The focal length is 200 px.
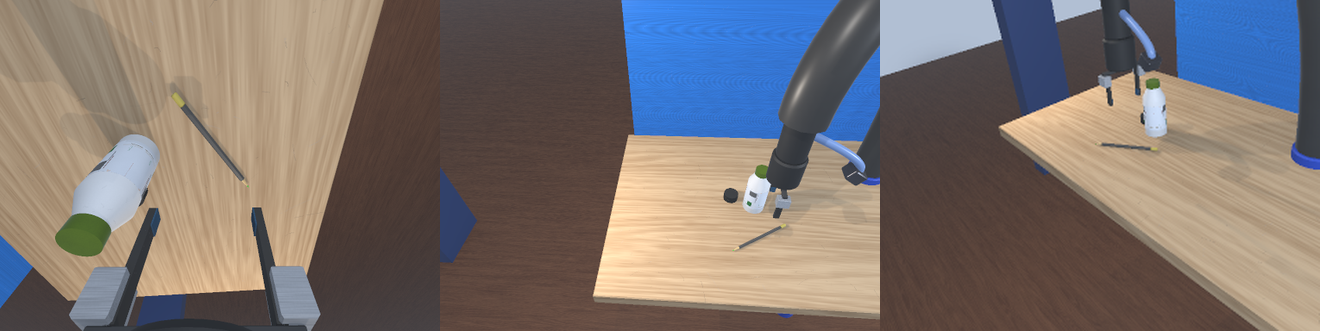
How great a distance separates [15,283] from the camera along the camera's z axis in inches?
18.70

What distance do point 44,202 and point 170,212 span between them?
6.85 inches

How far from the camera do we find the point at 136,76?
0.193m

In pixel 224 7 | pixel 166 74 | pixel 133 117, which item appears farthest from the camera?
pixel 133 117

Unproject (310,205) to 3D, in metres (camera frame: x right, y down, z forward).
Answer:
(0.130, 0.058, 0.289)

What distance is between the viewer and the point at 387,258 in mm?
1868

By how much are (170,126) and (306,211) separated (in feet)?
0.740

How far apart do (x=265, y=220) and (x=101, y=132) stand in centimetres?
24.9

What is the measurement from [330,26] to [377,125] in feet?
4.183

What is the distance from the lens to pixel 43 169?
0.249 meters

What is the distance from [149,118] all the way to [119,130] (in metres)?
0.038

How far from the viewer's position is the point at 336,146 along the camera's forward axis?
238mm

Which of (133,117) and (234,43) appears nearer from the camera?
(234,43)

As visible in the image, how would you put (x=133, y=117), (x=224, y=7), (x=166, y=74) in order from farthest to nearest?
(x=133, y=117)
(x=166, y=74)
(x=224, y=7)

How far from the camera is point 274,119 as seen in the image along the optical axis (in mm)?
219

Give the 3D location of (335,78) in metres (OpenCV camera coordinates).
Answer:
(0.114, -0.086, 0.197)

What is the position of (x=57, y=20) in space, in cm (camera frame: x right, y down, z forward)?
(-13.7, -12.2, 16.9)

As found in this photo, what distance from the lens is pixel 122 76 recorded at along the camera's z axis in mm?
193

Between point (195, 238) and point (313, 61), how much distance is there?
0.288 meters

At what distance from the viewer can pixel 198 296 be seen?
2202 mm

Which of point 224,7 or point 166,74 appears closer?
point 224,7

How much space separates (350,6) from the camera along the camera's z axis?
16.7cm
